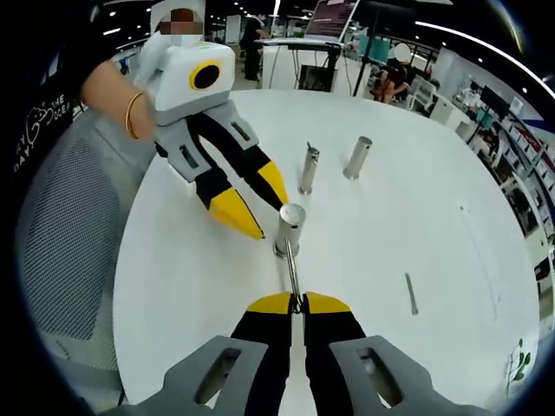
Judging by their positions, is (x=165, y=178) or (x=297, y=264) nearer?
(x=297, y=264)

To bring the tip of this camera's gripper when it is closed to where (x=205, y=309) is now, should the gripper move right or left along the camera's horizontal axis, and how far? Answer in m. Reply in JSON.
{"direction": "left", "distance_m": 0.081}

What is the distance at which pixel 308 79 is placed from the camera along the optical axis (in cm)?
187.4

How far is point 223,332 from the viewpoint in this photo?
0.130 meters

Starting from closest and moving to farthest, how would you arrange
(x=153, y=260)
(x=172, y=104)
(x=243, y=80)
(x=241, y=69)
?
1. (x=172, y=104)
2. (x=153, y=260)
3. (x=243, y=80)
4. (x=241, y=69)

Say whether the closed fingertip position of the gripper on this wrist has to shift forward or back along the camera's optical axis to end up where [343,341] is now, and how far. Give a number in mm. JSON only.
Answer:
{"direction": "back", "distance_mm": 71}

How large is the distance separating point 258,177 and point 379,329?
7.36 inches

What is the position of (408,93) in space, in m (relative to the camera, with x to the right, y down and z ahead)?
(1.550, -1.538, 1.619)

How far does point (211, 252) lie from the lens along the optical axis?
174 mm

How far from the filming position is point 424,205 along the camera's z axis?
24.2cm

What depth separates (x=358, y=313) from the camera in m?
0.150

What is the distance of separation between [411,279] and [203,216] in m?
0.257

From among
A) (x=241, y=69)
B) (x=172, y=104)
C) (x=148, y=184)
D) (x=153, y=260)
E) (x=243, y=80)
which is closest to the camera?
(x=172, y=104)

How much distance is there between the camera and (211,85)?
0.110 meters

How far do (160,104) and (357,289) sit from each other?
23.7cm

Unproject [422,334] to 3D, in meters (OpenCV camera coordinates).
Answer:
(0.152, 0.139, 0.131)

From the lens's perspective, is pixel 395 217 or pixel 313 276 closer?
pixel 313 276

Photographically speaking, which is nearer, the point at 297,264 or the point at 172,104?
the point at 172,104

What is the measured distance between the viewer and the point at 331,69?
24.08 inches

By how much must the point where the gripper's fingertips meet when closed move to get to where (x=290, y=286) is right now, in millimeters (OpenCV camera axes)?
(-2, 8, 38)

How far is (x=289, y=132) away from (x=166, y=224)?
0.832ft

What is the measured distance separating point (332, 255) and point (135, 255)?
22.9 centimetres

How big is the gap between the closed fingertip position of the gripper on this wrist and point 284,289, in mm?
38

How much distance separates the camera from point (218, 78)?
0.109m

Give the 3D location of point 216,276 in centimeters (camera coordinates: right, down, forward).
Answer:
(-7.0, 6.2, 16.1)

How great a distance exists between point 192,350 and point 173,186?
0.206 m

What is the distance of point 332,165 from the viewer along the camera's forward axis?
0.269 metres
